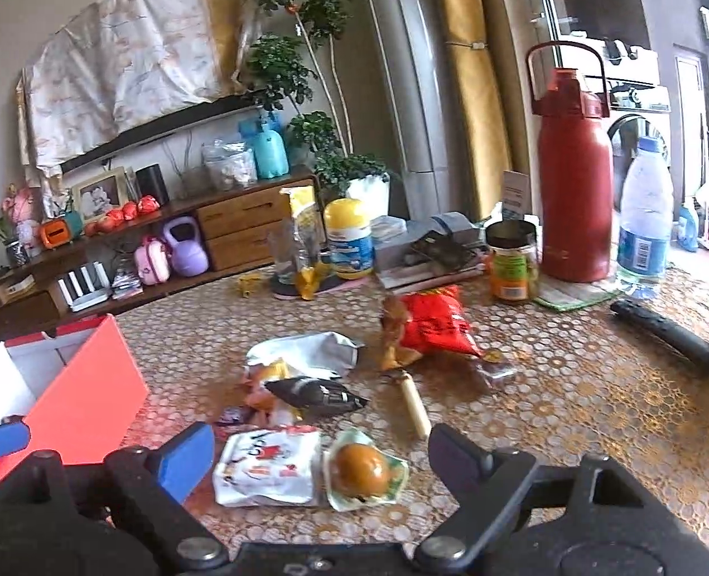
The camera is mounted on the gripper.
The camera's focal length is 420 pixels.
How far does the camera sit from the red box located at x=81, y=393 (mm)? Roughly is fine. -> Approx. 293 mm.
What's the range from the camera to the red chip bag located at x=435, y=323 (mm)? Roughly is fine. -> Approx. 364 mm.
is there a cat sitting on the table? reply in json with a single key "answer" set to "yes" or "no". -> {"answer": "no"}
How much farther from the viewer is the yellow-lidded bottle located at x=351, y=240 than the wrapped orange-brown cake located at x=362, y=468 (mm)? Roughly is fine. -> Approx. 298 mm.
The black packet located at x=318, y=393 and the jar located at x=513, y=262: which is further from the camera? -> The jar.
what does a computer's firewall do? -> filters network traffic
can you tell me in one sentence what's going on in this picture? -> a gripper is reaching over a table with a patterned cover that holds snack packets, bottles and an open box, with a wooden cabinet and a leafy plant in the background.
